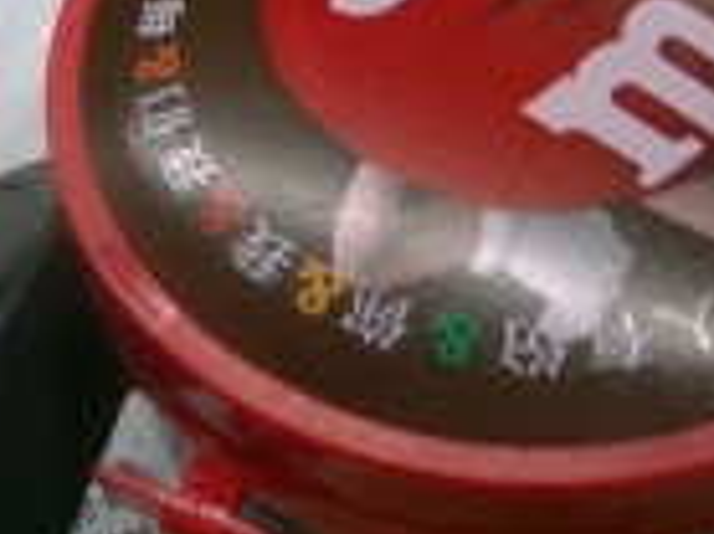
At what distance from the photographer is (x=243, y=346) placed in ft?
0.217

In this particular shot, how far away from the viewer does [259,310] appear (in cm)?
6.7

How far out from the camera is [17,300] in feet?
0.250

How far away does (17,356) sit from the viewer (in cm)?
7.6

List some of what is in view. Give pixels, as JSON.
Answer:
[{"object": "round candy tub", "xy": [505, 125]}]

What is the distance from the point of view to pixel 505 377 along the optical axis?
6.4 centimetres

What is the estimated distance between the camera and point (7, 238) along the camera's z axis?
8.2cm
